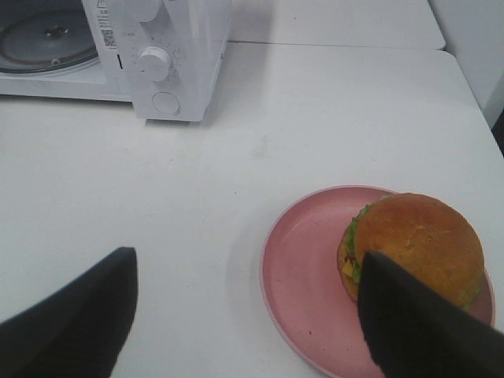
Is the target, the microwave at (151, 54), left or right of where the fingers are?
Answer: left
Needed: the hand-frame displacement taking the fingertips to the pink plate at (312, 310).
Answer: 5.6 cm to the right, 16.4 cm down, 18.1 cm forward
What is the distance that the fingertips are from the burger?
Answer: 20.9 cm
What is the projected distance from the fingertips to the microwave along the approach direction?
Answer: 36.8 cm
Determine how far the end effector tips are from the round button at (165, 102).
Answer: 42.9 cm
